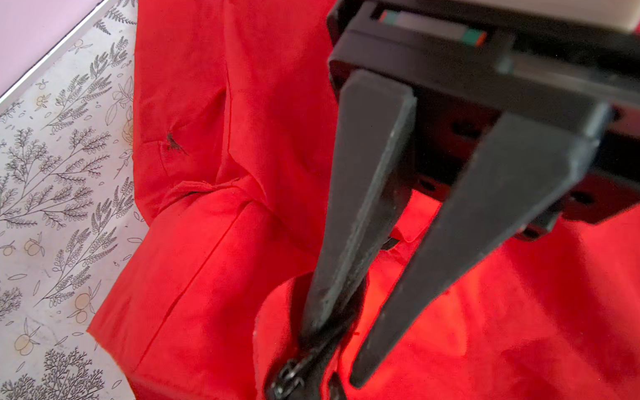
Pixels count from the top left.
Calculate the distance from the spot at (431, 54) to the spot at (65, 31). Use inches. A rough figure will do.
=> About 15 inches
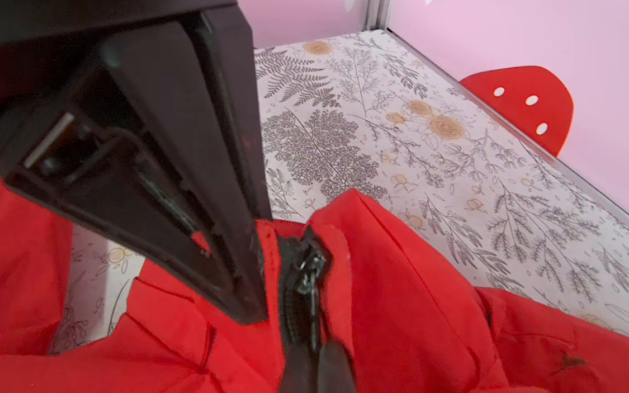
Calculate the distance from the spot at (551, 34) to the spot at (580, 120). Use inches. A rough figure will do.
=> About 4 inches
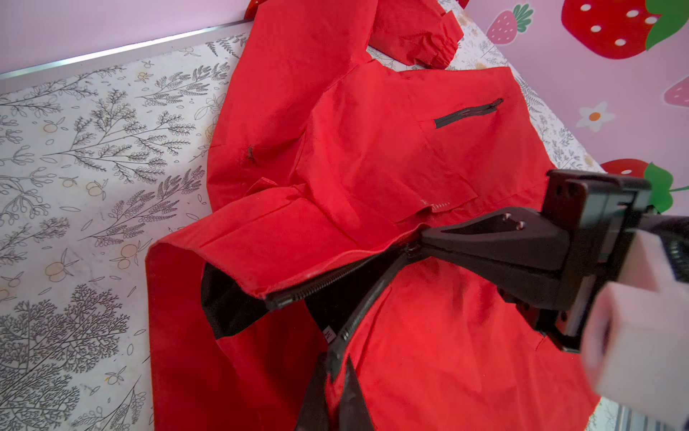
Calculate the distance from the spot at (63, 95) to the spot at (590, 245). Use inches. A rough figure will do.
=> About 17 inches
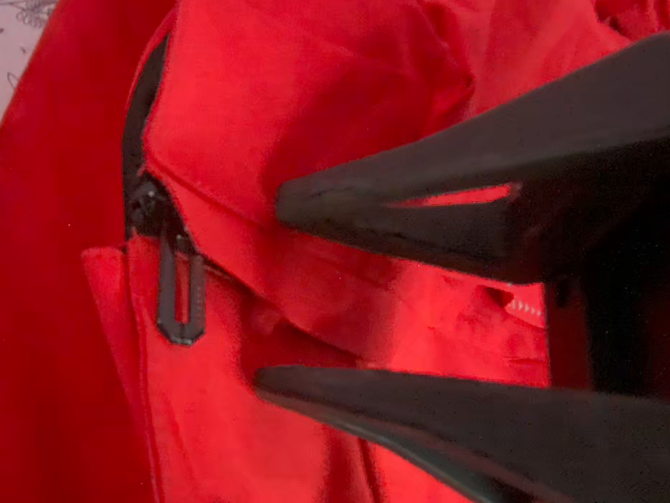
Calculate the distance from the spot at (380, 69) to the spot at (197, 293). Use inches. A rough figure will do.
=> About 3 inches
